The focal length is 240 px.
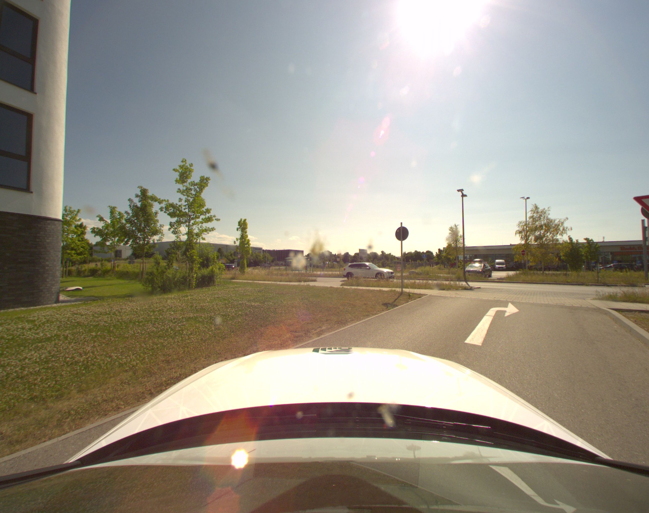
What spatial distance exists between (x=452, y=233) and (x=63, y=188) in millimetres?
36523

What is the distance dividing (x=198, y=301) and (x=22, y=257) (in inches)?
215

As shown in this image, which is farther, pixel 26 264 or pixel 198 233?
pixel 198 233

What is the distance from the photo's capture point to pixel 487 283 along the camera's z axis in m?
16.5

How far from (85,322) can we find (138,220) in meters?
14.2

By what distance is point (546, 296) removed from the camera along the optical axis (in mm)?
9896

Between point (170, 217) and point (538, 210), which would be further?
point (538, 210)

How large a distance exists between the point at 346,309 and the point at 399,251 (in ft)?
13.4

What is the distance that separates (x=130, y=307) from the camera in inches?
268

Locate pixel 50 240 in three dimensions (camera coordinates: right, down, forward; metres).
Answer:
(-9.30, -0.48, 8.10)

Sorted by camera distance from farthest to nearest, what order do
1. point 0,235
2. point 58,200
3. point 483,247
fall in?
point 483,247, point 58,200, point 0,235

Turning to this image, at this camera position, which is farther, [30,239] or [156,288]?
[156,288]

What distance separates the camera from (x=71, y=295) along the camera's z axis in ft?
33.9

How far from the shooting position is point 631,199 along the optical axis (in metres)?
6.16

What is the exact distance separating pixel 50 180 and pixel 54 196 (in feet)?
1.65

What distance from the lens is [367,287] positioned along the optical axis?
44.0ft

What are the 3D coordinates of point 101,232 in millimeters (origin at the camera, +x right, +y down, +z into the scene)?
(-19435, -1940, 20728)

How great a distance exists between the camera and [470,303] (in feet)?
24.7

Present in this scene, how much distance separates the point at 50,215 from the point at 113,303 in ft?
12.0

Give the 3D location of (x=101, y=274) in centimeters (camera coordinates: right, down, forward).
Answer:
(-2392, 200, 2548)

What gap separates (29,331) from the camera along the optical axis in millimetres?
4643

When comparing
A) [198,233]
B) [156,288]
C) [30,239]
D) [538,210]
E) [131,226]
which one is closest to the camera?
[30,239]

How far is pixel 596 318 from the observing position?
562 centimetres
